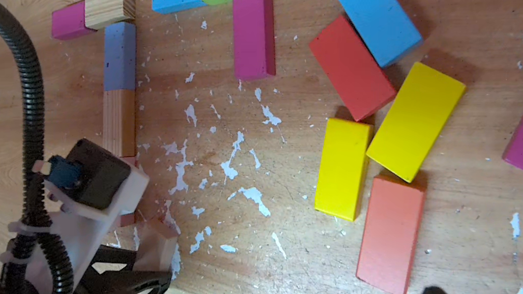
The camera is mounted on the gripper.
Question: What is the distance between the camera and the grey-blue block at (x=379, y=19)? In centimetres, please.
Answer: 21.4 cm

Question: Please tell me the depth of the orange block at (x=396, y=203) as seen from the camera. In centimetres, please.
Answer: 20.3 cm

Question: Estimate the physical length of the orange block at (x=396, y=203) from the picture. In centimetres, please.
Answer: 6.1 cm

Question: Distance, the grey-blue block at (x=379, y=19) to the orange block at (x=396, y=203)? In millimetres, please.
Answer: 105 mm

